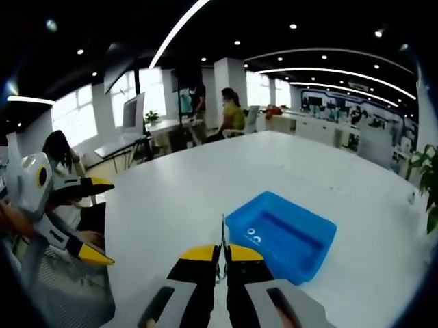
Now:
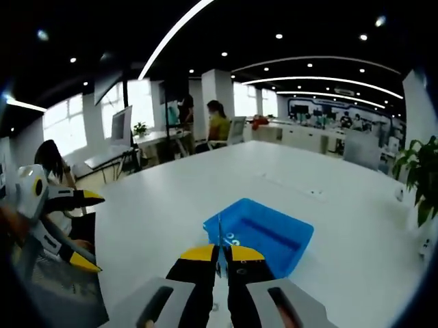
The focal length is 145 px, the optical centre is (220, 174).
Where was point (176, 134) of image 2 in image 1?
[189, 122]
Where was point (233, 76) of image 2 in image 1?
[246, 65]
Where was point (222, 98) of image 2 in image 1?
[235, 86]
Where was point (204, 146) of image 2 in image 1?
[218, 135]
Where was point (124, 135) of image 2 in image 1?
[136, 123]
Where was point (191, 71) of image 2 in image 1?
[203, 59]
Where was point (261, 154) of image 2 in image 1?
[278, 145]
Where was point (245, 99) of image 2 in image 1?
[258, 88]
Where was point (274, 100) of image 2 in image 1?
[287, 91]
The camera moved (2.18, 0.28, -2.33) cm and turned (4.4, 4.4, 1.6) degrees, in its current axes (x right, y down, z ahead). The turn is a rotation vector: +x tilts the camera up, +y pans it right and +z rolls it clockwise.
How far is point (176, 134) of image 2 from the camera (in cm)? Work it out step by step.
Match in image 1: (189, 122)
Lens distortion: small
With the camera's turn undone = (189, 122) rotated by (-4.4, -4.4, -1.6) degrees = (177, 134)
Disparity in x = 177 − 176 = 1 px, too small to triangulate
Estimated depth ≈ 209.2 cm
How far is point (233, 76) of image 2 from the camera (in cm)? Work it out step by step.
Match in image 1: (246, 65)
Lens distortion: too large to triangulate
Estimated depth ≈ 423.3 cm
